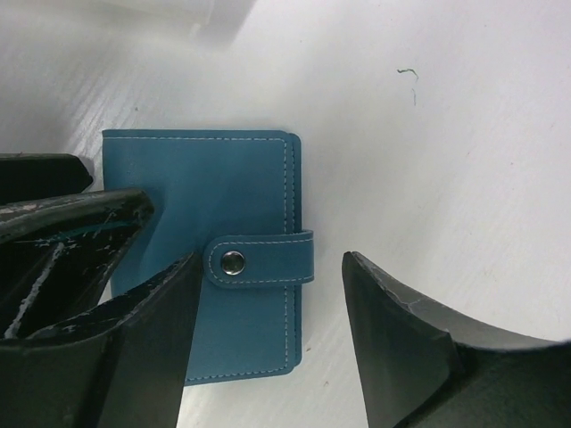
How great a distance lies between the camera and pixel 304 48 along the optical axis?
0.166 metres

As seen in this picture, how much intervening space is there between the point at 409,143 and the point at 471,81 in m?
0.044

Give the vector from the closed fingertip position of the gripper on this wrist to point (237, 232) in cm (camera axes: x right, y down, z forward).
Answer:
(-1.4, -1.0, 0.7)

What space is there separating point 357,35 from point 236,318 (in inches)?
5.25

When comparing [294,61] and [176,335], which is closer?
[176,335]

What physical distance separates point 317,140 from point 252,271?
0.064 metres

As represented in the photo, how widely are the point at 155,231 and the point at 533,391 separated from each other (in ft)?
0.435

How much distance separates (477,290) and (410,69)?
0.116 meters

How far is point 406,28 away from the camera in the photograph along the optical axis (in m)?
0.175

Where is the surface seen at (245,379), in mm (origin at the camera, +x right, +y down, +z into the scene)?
(-18, 77, 177)

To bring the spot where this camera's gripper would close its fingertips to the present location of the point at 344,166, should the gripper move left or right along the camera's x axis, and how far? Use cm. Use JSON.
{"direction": "right", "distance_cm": 3.3}

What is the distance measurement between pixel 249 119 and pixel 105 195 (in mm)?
71

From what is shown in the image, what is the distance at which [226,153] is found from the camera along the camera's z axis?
0.500 feet

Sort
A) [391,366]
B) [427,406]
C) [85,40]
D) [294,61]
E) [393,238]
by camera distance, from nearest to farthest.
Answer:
[427,406], [391,366], [85,40], [294,61], [393,238]

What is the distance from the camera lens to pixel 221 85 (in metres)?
0.159

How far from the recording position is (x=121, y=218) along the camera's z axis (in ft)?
0.402

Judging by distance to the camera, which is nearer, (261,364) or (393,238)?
(261,364)

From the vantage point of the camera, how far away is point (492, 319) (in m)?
0.206

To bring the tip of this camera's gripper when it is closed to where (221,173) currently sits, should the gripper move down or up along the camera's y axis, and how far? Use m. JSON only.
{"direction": "up", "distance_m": 0.033}

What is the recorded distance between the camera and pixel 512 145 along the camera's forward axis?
19.6 centimetres

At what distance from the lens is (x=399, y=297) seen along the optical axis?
9.7cm

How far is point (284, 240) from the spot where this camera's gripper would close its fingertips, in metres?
0.011

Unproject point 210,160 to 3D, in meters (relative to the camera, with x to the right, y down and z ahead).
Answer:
(-0.030, -0.021, 0.151)

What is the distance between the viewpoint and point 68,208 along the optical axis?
0.338ft

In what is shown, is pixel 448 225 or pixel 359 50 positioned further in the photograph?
pixel 448 225

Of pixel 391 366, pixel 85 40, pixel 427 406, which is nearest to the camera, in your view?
pixel 427 406

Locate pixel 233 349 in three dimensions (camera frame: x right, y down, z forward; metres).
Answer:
(-0.022, 0.057, 0.162)
